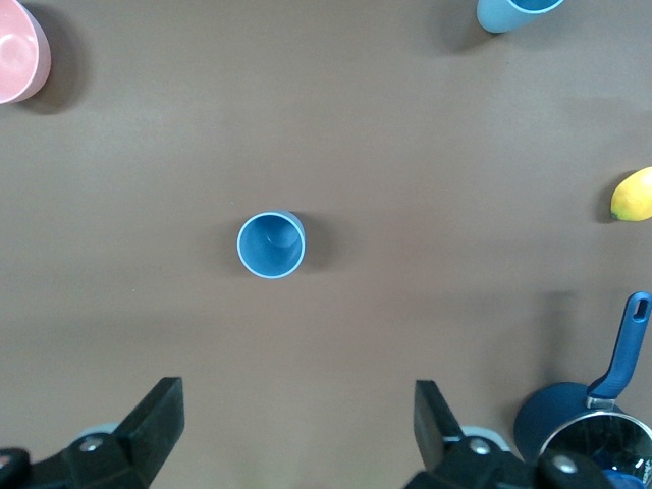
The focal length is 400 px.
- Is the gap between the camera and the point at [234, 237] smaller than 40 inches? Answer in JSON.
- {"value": true}
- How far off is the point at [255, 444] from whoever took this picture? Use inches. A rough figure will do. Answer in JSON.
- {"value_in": 25}
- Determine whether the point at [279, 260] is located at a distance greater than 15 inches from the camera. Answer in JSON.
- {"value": true}
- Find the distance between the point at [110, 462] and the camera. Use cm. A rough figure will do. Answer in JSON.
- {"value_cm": 10}
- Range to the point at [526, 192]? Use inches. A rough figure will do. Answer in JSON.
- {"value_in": 21}
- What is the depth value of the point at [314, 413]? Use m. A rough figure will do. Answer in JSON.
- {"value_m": 0.62}
